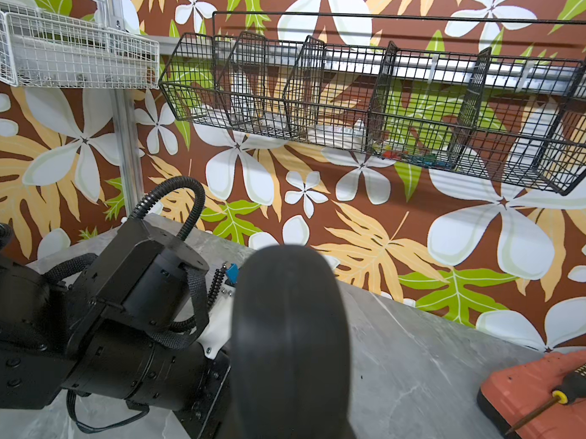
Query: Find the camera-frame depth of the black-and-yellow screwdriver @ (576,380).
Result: 0.351 meters
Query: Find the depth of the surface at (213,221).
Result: 0.732 meters
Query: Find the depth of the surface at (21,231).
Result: 0.565 meters
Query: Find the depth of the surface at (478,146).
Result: 0.465 meters
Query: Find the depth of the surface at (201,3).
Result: 0.559 meters
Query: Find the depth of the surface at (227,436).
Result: 0.068 meters
